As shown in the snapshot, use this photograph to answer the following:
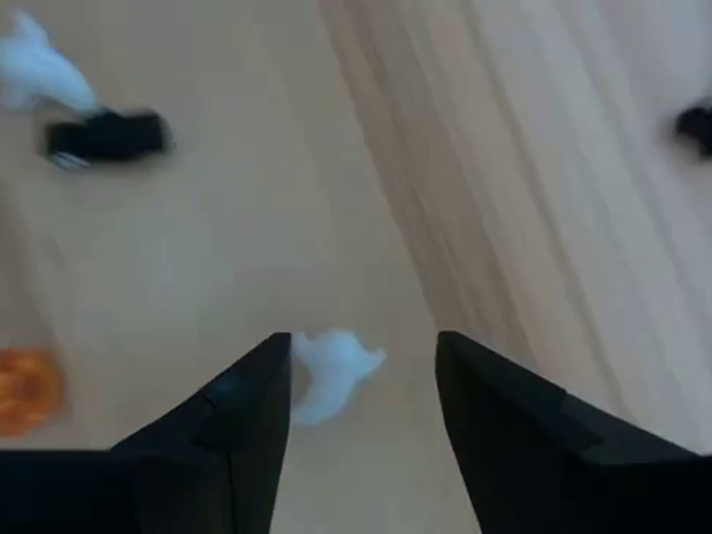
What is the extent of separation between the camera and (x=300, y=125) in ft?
0.524

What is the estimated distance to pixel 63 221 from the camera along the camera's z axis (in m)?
0.139

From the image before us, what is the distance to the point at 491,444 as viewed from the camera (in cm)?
8.1

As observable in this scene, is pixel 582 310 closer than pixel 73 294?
No

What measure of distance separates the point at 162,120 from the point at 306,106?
47mm

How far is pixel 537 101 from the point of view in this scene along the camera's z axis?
18.2cm

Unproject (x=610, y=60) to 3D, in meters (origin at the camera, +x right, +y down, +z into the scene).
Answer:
(0.096, -0.079, 0.191)

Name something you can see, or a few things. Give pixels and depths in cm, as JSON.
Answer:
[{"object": "white ghost", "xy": [335, 370], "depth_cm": 15.2}]

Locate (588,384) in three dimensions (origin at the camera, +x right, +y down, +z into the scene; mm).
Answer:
(79, 41, 172)

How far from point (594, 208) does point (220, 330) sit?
138mm

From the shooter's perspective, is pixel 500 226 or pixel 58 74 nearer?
pixel 58 74

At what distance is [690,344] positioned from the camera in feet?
0.602

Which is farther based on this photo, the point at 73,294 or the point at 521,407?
the point at 73,294

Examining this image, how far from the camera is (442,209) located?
0.168 m

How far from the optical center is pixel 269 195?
6.09 inches

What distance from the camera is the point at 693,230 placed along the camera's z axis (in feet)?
0.623

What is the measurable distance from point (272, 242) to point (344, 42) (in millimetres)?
75

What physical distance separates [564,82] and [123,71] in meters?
0.155
